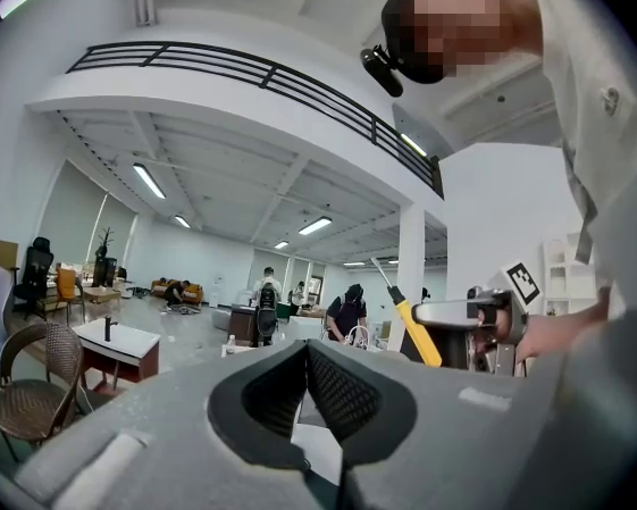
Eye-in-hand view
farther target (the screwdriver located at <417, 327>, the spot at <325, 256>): spot at <325, 256>
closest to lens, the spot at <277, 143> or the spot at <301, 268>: spot at <277, 143>
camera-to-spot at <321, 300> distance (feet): 17.6
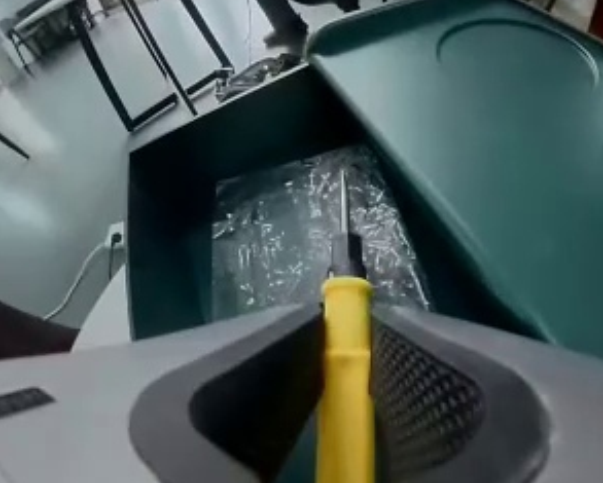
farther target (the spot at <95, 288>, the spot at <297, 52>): spot at <297, 52>
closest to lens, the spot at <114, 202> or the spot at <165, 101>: spot at <114, 202>
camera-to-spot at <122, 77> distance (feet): 6.4
